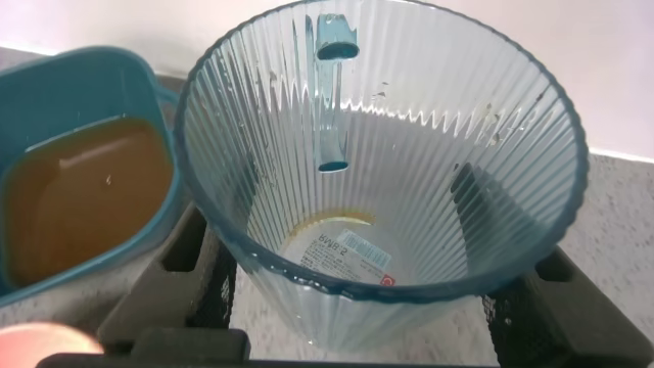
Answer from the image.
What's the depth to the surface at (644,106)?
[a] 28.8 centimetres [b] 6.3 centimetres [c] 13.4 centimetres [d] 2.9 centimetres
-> [a]
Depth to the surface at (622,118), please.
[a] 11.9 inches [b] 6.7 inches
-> [a]
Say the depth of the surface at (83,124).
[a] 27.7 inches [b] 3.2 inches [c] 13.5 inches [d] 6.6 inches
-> [c]
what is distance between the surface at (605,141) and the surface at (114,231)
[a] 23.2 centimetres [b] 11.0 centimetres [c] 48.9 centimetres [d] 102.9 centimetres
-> [c]
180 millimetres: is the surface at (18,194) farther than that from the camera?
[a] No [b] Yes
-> [b]
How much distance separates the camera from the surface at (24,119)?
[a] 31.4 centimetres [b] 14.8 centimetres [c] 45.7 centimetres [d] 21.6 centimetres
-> [a]
